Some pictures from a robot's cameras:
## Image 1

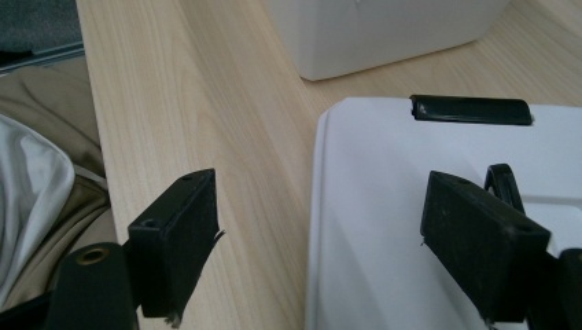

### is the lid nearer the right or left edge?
Right

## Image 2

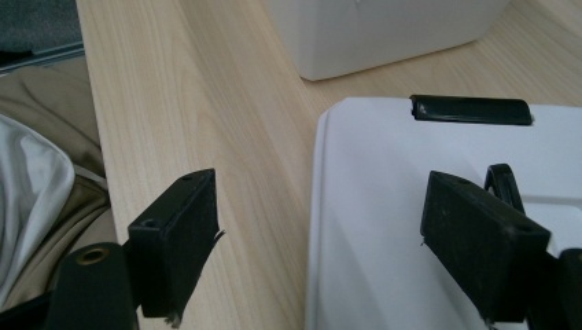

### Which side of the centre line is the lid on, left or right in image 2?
Right

